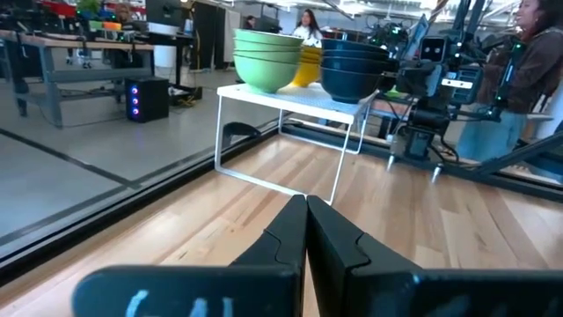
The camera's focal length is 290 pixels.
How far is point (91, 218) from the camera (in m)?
0.338
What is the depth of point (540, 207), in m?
0.582
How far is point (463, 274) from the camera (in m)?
0.035
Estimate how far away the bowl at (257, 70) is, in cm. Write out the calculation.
Actual span ≈ 9.3 cm
Edge pixels: (237, 71), (292, 79)
Span in pixels = √((292 − 237)² + (79 − 71)²) = 56 px
Depth = focal length × actual span / span in pixels = 290 × 9.3 / 56 = 48.2 cm
